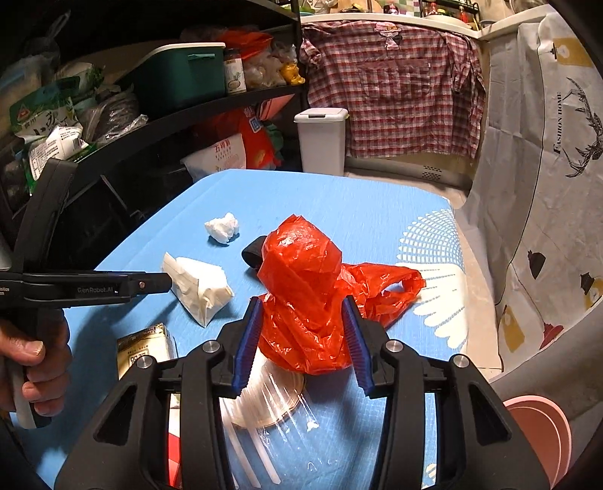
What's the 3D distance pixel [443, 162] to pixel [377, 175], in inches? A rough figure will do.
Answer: about 14 in
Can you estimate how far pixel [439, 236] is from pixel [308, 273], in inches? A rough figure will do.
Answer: about 9 in
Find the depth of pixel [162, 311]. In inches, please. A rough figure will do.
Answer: about 8 in
